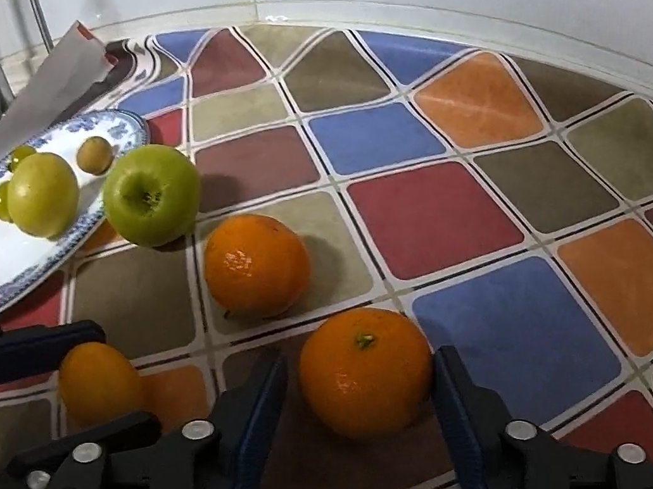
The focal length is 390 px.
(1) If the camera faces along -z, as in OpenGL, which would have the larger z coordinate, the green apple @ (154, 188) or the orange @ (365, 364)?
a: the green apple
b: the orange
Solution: b
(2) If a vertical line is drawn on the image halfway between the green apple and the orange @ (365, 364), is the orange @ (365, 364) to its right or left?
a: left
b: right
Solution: b
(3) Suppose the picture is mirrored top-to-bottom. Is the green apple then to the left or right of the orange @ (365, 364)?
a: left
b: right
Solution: a
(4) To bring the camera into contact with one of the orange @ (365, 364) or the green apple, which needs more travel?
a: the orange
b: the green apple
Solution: b
